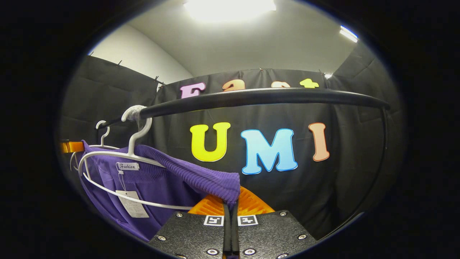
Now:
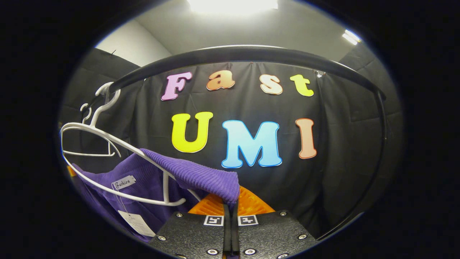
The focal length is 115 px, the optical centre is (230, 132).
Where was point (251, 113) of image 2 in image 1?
[267, 121]
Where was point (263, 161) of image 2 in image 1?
[280, 166]
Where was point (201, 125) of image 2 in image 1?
[219, 135]
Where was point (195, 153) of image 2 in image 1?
[215, 162]
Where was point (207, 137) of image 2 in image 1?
[226, 146]
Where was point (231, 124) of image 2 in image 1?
[249, 134]
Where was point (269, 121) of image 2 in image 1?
[284, 128]
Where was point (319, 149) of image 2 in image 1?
[332, 151]
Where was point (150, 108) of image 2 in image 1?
[167, 119]
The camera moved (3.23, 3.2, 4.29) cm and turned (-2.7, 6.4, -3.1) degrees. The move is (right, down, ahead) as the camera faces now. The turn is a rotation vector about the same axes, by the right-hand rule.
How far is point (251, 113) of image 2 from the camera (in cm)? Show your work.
Same point in image 1: (267, 121)
Lens distortion: small
Corrected for the turn = (267, 121) rotated by (2.7, -6.4, 3.1) degrees = (254, 118)
Disparity in y = 118 - 113 = 5 px, too small to triangulate
Depth by eye: about 73.6 cm
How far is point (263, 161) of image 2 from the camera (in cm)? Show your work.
Same point in image 1: (280, 166)
Lens distortion: too large to triangulate
Depth by eye: about 63.5 cm
